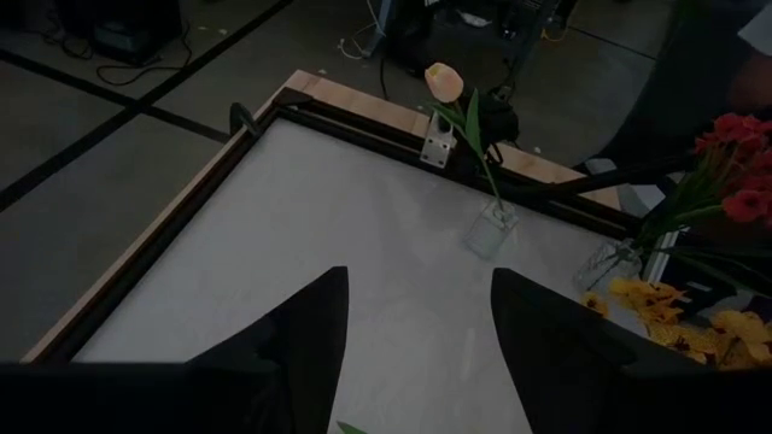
To point the jaws dead-on at the peach tulip seen at <443, 78>, how much should they move horizontally and vertically in the gripper's frame? 1.7in right; 2.2in up
Along the approach direction, how far is the peach tulip seen at <443, 78> past the fingertips? approximately 12.9in
